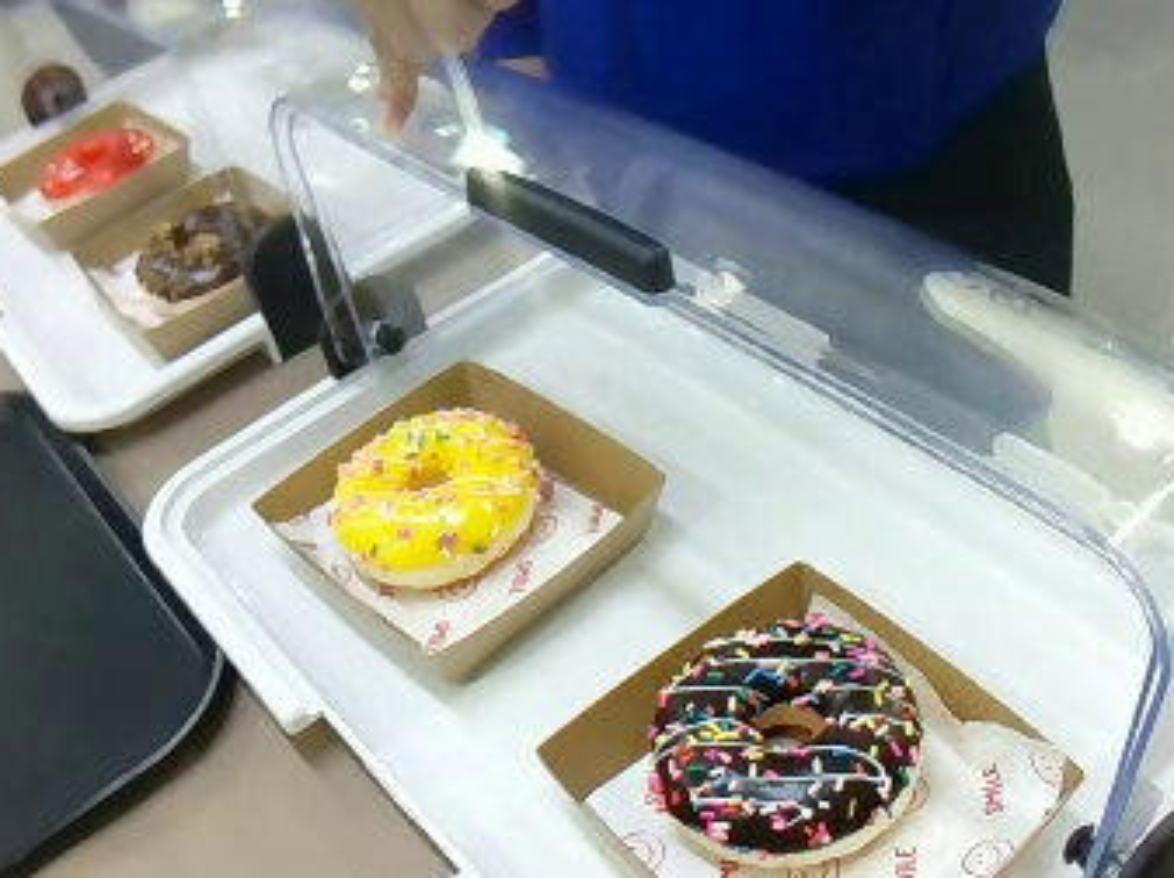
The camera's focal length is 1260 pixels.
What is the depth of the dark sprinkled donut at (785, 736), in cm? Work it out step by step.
Actual span ≈ 9.3 cm
Edges: (653, 740), (921, 740)
Apparent span = 921 - 653 = 268 px
Distance = focal length × actual span / apparent span = 1260 × 9.3 / 268 = 43.7 cm
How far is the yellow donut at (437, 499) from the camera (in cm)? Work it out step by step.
Actual span ≈ 9.2 cm
Edges: (336, 531), (537, 464)
Apparent span = √((537 - 336)² + (531 - 464)²) = 212 px
Distance = focal length × actual span / apparent span = 1260 × 9.2 / 212 = 54.7 cm
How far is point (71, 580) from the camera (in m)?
0.607
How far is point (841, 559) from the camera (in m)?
0.514
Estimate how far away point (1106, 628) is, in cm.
46.1
